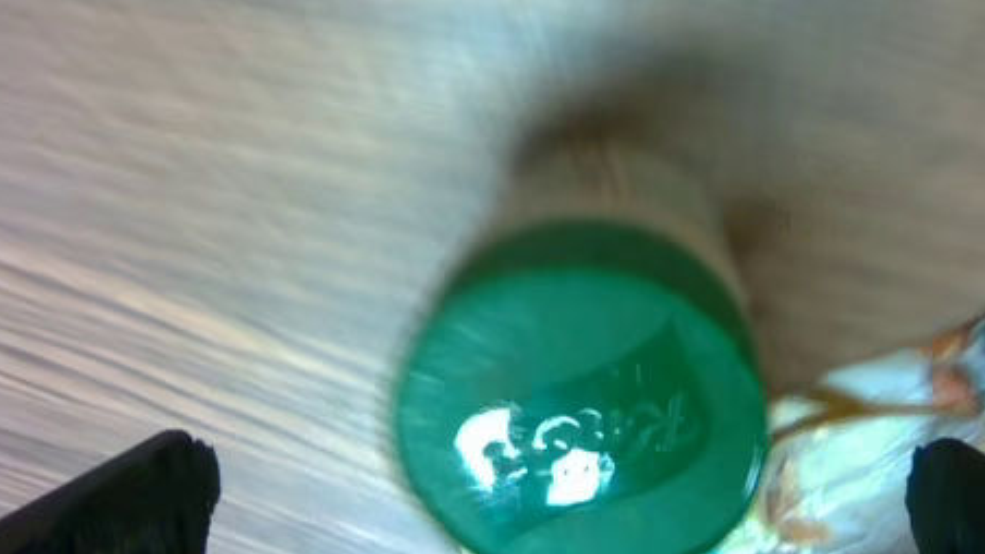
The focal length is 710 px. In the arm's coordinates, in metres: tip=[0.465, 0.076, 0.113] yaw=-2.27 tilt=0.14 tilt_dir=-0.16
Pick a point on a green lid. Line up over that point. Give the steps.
Green lid: pixel (580, 426)
Spot straight below the gripper: (587, 381)
Offset right in the picture ≈ -0.001 m
Offset up in the picture ≈ -0.008 m
Picture right, in the arm's axes = (cos(yaw), sin(yaw)) = (cos(-2.27), sin(-2.27)) = (-0.644, -0.765)
Picture up, in the arm's axes = (-sin(yaw), cos(yaw)) = (0.765, -0.644)
Move = offset right × picture right + offset up × picture up = -0.001 × (-0.644, -0.765) + (-0.008) × (0.765, -0.644) = (-0.005, 0.006) m
New position = tip + move = (0.465, 0.076) + (-0.005, 0.006) = (0.460, 0.082) m
Length of the move = √((-0.005)² + 0.006²) = 0.008 m
Lined up before moving (within 0.02 m)? 0.008 < 0.02, so yes
